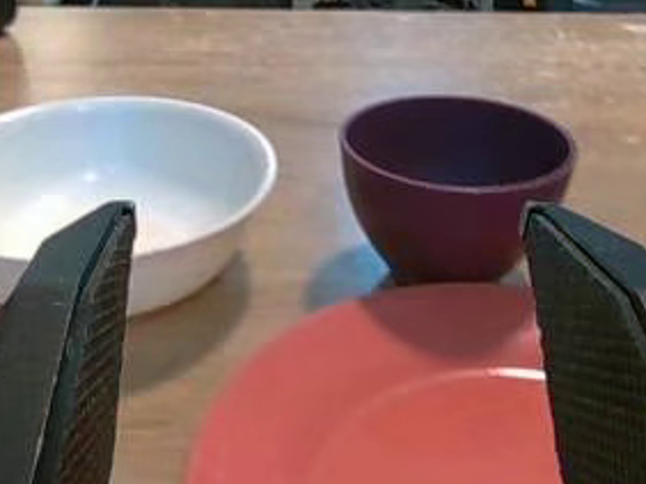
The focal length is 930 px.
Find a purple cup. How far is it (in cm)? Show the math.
Pixel: (457, 235)
Edge pixels: (349, 190), (564, 190)
Apparent size = 564 - 349 = 215 px
Real size ~ 8.4 cm
Distance from the camera = focal length * real size / apparent size = 930 * 8.4 / 215 = 36.3 cm
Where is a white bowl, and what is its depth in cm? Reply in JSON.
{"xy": [19, 173], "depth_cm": 44.4}
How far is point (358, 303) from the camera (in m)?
0.359
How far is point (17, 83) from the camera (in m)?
0.644
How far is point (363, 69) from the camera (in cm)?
65.3
